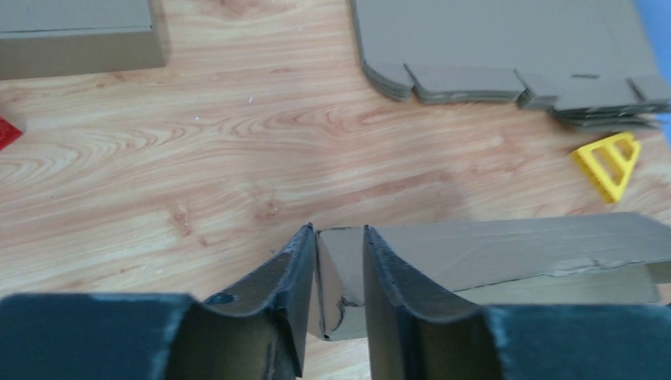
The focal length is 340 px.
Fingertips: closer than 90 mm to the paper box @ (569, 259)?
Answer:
no
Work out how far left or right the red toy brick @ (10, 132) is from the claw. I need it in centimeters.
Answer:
31.1 cm left
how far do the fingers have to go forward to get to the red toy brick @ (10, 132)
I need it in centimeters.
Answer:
16.4 cm
